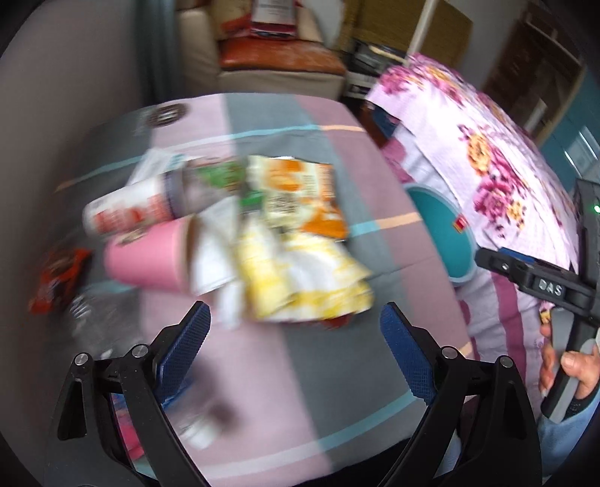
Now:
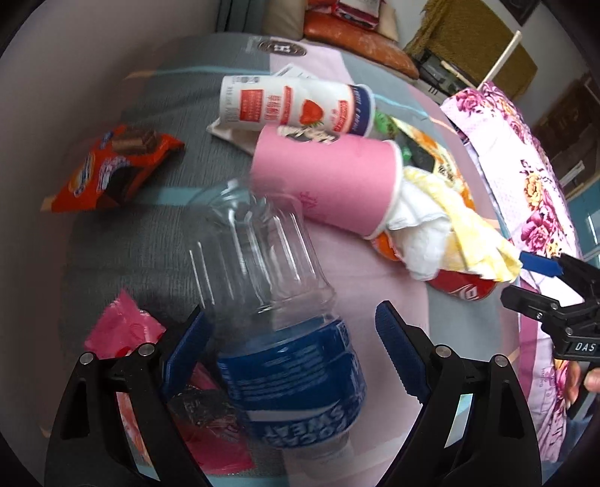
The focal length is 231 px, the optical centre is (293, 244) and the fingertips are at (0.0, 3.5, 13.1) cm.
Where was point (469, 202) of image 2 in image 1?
[328, 224]
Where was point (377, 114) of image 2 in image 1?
[216, 172]
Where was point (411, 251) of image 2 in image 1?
[220, 310]
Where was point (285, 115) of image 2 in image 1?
[123, 223]
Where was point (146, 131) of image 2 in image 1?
[69, 248]
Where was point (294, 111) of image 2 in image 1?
[127, 219]
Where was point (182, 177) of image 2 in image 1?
[94, 276]
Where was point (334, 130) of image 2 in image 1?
[156, 221]
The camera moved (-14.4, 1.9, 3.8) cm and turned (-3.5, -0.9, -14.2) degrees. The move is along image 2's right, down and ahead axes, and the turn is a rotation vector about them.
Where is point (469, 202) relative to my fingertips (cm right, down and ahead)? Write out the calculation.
Match in image 1: (328, 224)
Lens distortion: too large to triangulate
Depth by eye: about 19.0 cm
Right of the camera: about 18.7 cm
Down from the camera: about -4.4 cm
Offset = (right, down, depth) - fingertips = (18.7, -4.4, 19.0) - (0.0, 3.5, 13.1) = (18.7, -7.9, 5.9) cm
Between the fingers? no
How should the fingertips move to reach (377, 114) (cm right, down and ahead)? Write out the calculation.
Match in image 1: (216, 172)
Lens distortion: too large to triangulate
Depth by eye: about 19.7 cm
Right of the camera: about 8.6 cm
Down from the camera: about -13.2 cm
Offset = (right, down, depth) - fingertips = (8.6, -13.2, 19.7) - (0.0, 3.5, 13.1) = (8.6, -16.7, 6.6) cm
Between the fingers? no
